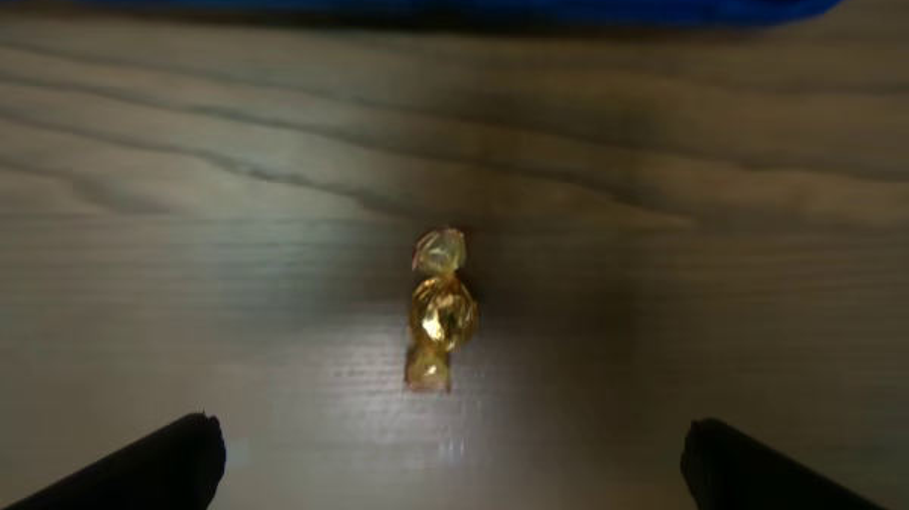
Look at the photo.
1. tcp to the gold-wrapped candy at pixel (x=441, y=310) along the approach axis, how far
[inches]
That'd be 2.3in.
